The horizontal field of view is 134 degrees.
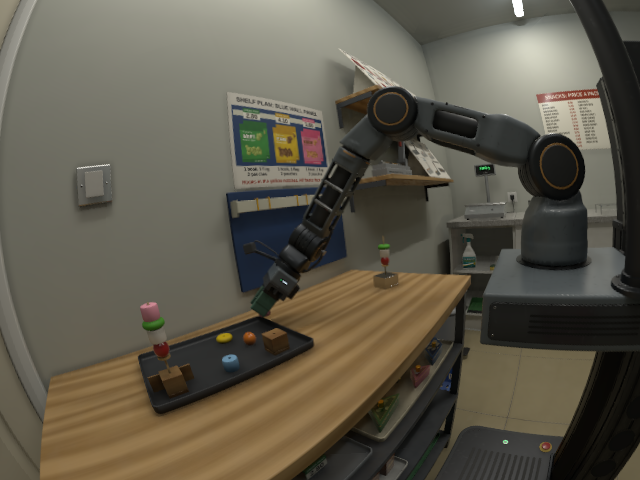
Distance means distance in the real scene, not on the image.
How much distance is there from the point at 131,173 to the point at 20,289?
14.90 inches

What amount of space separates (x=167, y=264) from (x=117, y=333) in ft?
0.695

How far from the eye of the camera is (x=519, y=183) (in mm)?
1819

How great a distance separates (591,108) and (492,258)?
5.249ft

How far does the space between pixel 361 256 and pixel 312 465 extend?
883 mm

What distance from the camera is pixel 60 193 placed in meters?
0.391

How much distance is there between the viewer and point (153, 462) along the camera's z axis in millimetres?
205

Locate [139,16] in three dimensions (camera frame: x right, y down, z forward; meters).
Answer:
(-0.505, -0.626, 0.458)

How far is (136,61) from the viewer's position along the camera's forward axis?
19.15 inches

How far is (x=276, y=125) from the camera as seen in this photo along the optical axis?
0.834 meters

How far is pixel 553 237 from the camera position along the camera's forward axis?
326 mm

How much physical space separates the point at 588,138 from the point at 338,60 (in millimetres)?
2052

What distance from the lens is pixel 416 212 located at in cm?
162.9

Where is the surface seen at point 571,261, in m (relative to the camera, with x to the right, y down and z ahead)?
(0.409, 0.035, 0.309)

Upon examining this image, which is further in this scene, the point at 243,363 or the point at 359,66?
the point at 359,66

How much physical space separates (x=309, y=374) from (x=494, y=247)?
88.73 inches

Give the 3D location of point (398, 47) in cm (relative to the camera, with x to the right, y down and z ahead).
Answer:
(59.5, -145.9, 165.2)

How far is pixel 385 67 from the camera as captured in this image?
4.751 ft

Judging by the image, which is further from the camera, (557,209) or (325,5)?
(325,5)

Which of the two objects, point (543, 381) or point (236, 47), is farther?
point (543, 381)

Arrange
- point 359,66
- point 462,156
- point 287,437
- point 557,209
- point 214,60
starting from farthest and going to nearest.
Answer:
point 462,156 → point 359,66 → point 214,60 → point 557,209 → point 287,437

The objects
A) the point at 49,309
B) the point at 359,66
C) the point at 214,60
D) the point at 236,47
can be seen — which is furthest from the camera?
the point at 359,66

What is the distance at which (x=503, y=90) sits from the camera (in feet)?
5.636
